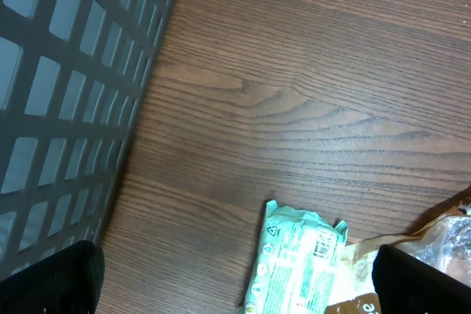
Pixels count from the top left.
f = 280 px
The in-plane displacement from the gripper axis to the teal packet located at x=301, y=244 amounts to 6 centimetres right and 11 centimetres down.
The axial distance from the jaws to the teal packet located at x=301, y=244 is 13 centimetres.
